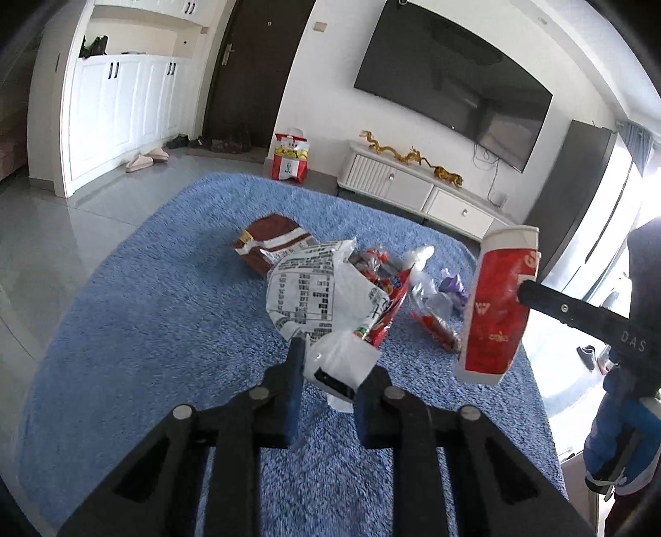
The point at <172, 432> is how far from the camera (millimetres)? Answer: Around 54 mm.
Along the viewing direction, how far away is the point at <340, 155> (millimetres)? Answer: 1781 mm from the camera.
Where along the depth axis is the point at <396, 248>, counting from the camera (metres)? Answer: Estimated at 0.412 m.
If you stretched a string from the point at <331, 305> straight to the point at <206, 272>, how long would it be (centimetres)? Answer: Around 17.4 cm.
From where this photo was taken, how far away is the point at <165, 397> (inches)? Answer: Maybe 5.7 in.
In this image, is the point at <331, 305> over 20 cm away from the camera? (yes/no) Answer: no
